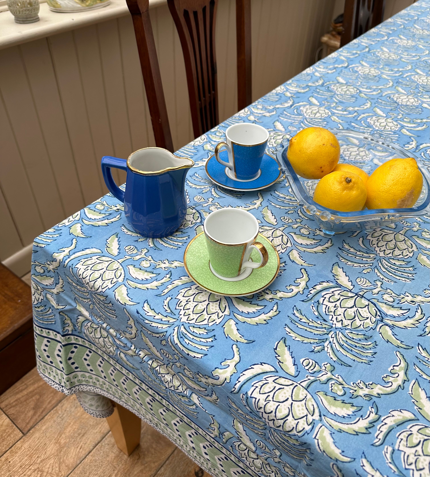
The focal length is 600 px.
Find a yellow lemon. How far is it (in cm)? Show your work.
Position in the image: (394, 184)
Edge pixels: (365, 204), (418, 169)
Span in the image = √((418 - 365)² + (204 - 169)²) = 64 px
Real span ≈ 8.3 cm
Distance = focal length · real span / span in the image = 600 · 8.3 / 64 = 77.8 cm
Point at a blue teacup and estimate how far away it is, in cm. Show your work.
Position in the image: (243, 151)
Edge pixels: (237, 180), (250, 122)
Span in the image = √((250 - 237)² + (180 - 122)²) = 59 px
Real span ≈ 8.9 cm
Distance = focal length · real span / span in the image = 600 · 8.9 / 59 = 90.5 cm
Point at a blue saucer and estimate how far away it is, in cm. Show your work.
Position in the image: (235, 185)
Edge pixels: (206, 171), (280, 175)
Span in the image = √((280 - 206)² + (175 - 171)²) = 74 px
Real span ≈ 11.5 cm
Distance = focal length · real span / span in the image = 600 · 11.5 / 74 = 93.2 cm
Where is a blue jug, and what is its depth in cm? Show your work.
Position in the image: (151, 189)
Edge pixels: (135, 152), (170, 234)
Span in the image = √((170 - 135)² + (234 - 152)²) = 89 px
Real span ≈ 11.9 cm
Distance = focal length · real span / span in the image = 600 · 11.9 / 89 = 80.2 cm
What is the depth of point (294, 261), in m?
0.80
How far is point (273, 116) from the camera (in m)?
1.10
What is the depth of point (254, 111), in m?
1.12
